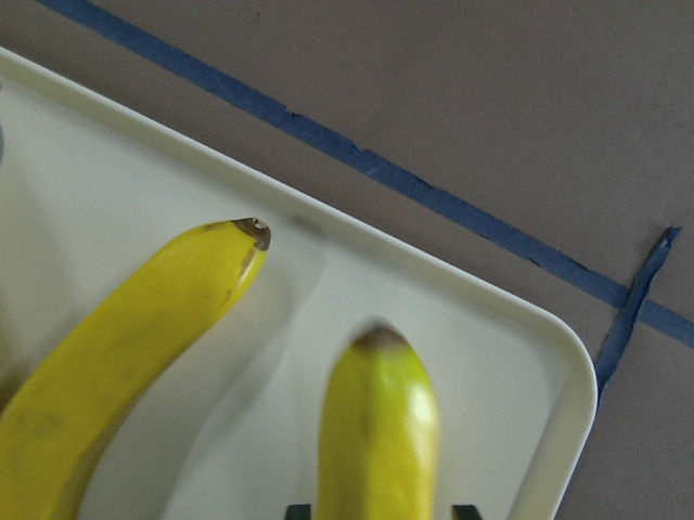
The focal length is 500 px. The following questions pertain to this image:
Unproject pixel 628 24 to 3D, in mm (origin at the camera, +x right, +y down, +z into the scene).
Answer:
(124, -105, 222)

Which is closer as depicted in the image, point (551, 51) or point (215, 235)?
point (215, 235)

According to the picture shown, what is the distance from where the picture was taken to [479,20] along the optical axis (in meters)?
0.216

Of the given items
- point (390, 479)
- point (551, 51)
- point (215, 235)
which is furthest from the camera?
point (551, 51)

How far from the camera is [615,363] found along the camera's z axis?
0.212m

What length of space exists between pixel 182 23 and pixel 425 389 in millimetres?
172

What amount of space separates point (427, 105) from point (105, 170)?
0.434ft

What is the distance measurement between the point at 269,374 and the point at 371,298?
0.050 meters

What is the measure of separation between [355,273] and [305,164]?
0.161ft

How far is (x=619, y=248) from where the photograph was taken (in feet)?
0.706

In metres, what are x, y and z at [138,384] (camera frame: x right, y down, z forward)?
(-0.067, 0.039, 0.161)

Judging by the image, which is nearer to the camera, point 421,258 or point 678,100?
point 421,258

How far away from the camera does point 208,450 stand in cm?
19.4

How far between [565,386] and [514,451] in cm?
3.3

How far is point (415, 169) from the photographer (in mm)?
209

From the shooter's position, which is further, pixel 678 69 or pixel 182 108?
pixel 678 69

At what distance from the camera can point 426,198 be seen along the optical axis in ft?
0.686

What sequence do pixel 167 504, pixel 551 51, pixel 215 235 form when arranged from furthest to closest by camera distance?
pixel 551 51
pixel 167 504
pixel 215 235

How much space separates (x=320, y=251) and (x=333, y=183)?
29 millimetres

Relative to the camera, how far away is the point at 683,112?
0.727ft

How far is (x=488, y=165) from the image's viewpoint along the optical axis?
212mm

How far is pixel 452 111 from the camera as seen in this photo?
212mm

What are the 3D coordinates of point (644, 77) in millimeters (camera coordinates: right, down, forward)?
(131, -82, 221)
